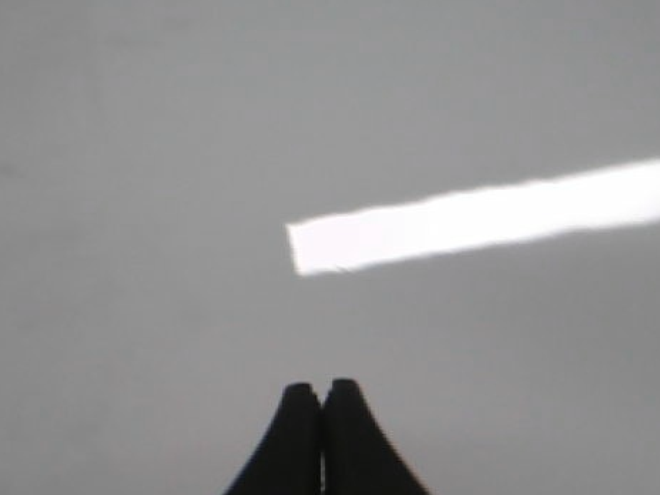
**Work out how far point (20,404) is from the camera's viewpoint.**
26.5 cm.

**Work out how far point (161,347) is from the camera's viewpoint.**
26.5 cm.

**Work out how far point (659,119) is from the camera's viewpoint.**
26.5 cm.

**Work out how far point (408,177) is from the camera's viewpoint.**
27.5 cm.

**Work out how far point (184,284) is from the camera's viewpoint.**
27.5 cm.

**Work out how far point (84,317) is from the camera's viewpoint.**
27.8 cm.

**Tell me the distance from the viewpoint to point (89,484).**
24.8 cm.

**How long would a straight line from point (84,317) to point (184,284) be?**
4.3 cm.

